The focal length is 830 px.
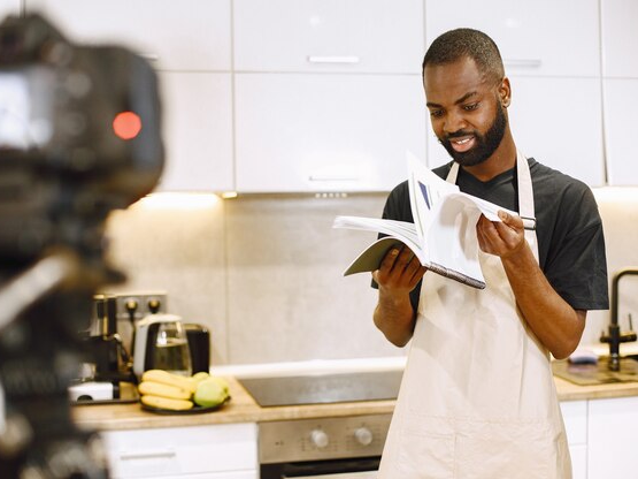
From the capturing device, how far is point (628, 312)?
304 cm

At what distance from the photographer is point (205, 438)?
7.16ft

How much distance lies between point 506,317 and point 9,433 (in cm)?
131

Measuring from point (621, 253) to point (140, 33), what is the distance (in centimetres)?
186

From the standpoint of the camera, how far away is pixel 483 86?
1503 mm

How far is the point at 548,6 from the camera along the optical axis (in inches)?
104

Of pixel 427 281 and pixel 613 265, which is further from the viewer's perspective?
pixel 613 265

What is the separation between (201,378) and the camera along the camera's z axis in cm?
232

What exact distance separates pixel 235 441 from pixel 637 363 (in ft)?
4.64

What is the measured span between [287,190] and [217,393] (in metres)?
0.65

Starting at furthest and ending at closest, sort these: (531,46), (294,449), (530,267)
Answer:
(531,46) → (294,449) → (530,267)

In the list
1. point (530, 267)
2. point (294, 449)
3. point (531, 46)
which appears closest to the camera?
point (530, 267)

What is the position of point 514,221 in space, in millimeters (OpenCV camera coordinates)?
(319, -29, 1353)

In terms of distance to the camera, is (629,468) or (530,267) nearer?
(530,267)

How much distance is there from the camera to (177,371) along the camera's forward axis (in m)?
2.43

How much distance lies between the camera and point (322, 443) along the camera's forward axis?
2219 mm

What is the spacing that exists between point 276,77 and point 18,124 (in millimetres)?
2236

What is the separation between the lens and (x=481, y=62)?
152cm

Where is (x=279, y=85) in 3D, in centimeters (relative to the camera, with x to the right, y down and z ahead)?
(-12, -46, 249)

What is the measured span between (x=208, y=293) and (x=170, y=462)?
736 mm

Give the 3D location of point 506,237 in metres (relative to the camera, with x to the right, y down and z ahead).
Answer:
(0.31, 0.00, 1.36)

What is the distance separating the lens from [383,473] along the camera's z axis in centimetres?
160

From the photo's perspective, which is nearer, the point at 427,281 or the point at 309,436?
the point at 427,281
